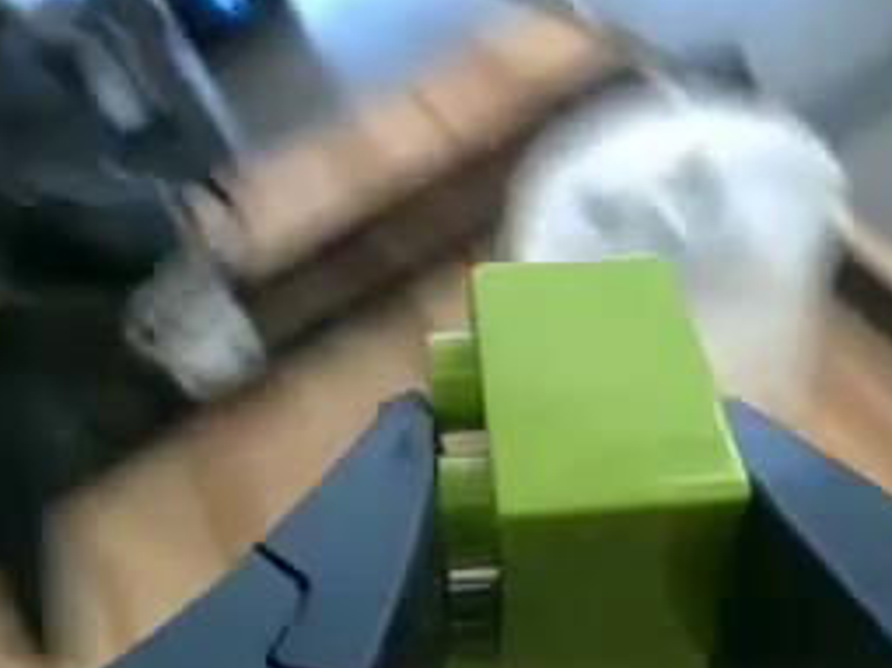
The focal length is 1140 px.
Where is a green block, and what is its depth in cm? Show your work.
Position in the image: (617, 466)
Edges: (498, 508), (745, 489)
Apparent span = √((745 - 498)² + (508 - 489)²) = 248 px
Real span ≈ 1.9 cm
Depth = focal length × real span / apparent span = 1140 × 1.9 / 248 = 8.7 cm
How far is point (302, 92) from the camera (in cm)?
225.4
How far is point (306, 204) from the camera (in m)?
0.796
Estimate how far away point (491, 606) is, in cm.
9.2
